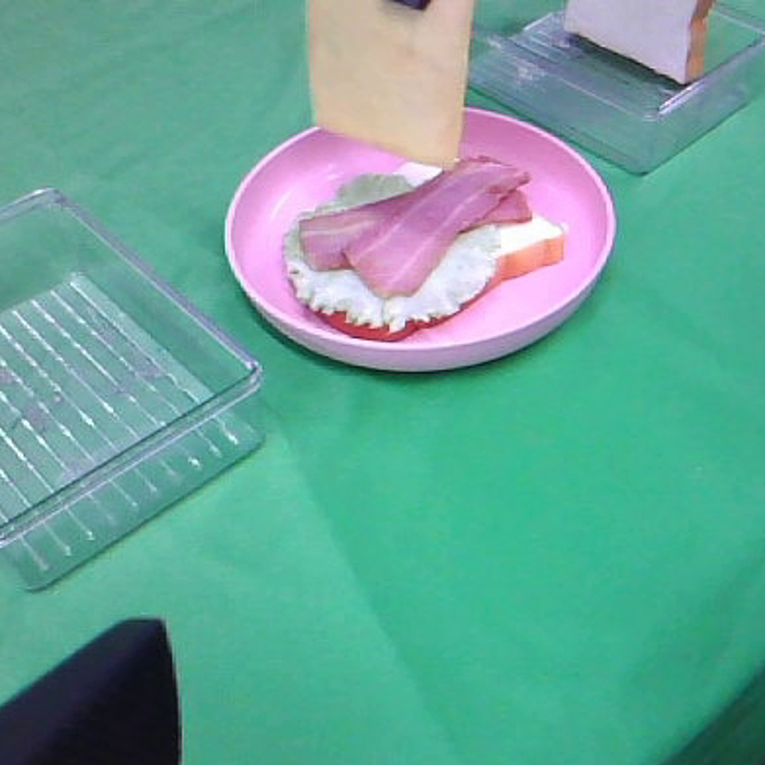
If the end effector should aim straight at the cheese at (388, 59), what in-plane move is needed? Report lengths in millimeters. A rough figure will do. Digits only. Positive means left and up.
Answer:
[36, 72]
